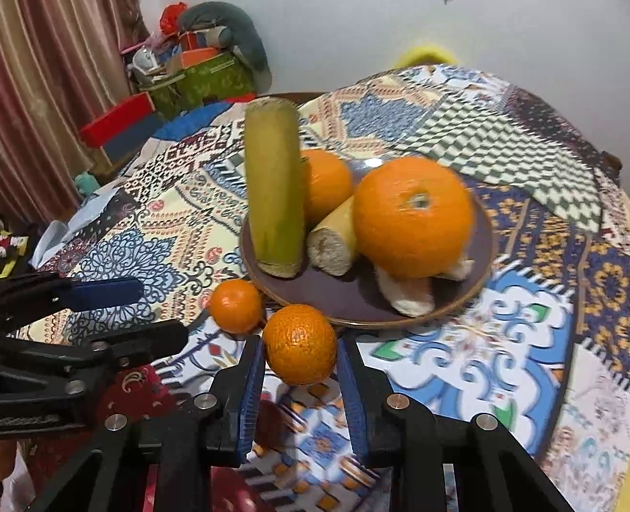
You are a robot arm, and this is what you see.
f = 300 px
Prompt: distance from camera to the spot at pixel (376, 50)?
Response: 44.0 in or so.

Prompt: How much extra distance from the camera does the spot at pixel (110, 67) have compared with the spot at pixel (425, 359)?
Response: The spot at pixel (110, 67) is farther by 39.6 in.

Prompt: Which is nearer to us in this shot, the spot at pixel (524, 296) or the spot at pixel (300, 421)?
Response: It looks like the spot at pixel (300, 421) is nearer.

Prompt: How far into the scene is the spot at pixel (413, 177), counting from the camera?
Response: Estimated at 5.1 in.

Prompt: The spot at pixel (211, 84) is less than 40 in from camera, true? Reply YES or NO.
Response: NO

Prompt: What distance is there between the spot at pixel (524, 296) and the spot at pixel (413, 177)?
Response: It's about 4.5 in.

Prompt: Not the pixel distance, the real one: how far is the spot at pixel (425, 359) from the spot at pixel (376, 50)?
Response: That's roughly 55.8 in.

